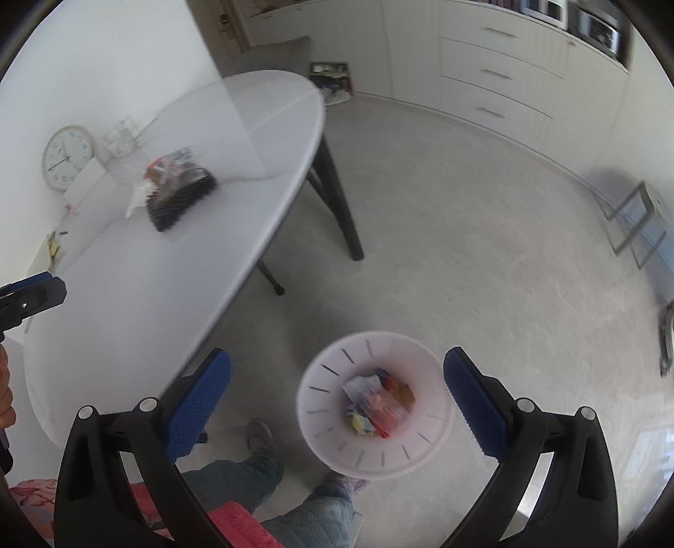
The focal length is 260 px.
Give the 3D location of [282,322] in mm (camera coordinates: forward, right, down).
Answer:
(1029, -217, 179)

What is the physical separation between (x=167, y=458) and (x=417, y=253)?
1.095m

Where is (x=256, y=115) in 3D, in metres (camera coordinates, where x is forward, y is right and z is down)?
(0.425, -0.158, -0.321)

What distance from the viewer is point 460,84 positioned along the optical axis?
3.952 feet

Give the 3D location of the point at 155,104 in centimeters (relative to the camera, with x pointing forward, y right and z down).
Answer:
(68.9, -74.2, -71.1)

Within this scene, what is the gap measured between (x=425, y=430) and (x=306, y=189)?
1.267 m

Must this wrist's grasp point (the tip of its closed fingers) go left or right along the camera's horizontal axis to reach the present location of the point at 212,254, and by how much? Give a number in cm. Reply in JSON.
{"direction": "left", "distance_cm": 14.2}

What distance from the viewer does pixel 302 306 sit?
1.046 meters

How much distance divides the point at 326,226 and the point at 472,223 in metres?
0.696

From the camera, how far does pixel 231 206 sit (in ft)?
0.989

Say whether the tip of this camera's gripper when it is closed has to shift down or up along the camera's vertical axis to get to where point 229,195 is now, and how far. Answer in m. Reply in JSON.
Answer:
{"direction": "up", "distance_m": 0.145}

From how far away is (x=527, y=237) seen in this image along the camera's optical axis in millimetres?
988

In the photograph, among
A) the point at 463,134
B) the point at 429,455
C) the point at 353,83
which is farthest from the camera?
the point at 353,83

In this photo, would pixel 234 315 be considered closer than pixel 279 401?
No

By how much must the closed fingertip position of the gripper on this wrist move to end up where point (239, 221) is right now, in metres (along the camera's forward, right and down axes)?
(0.156, -0.115, -0.102)

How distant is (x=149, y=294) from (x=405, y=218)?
3.571 ft

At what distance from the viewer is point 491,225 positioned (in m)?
1.054

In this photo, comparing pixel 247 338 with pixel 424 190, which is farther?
pixel 424 190

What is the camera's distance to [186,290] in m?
0.256

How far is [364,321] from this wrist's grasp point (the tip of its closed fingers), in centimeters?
85.7

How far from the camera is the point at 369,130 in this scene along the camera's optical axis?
60.67 inches

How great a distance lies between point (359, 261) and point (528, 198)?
101.5 centimetres

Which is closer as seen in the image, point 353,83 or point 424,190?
point 424,190

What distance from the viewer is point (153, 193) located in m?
0.339

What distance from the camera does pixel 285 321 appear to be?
3.371ft

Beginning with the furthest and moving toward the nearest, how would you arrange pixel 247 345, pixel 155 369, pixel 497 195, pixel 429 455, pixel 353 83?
pixel 353 83, pixel 497 195, pixel 247 345, pixel 429 455, pixel 155 369

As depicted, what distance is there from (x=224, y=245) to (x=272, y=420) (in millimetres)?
824
